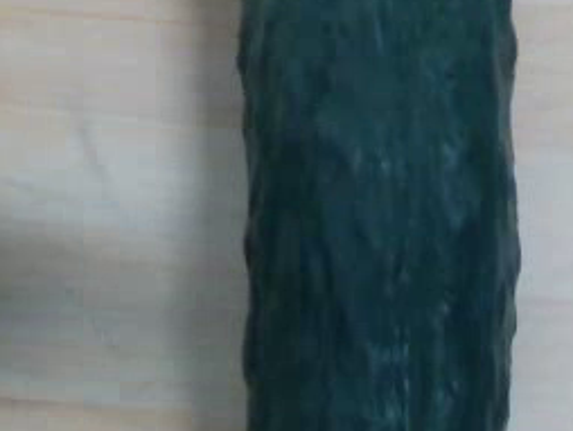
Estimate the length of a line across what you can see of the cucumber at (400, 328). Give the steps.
Actual size ≈ 3.6 cm
Edges: (248, 332), (516, 325)
Size in the image = √((516 - 248)² + (332 - 325)²) = 268 px
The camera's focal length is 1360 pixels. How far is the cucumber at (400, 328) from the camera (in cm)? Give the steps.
Distance = focal length × actual size / size in the image = 1360 × 3.6 / 268 = 18.3 cm
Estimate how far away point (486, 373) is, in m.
0.177
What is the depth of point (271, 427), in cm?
18.2
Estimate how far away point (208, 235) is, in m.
0.214
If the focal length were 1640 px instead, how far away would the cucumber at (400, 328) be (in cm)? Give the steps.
Distance = focal length × actual size / size in the image = 1640 × 3.6 / 268 = 22.0 cm
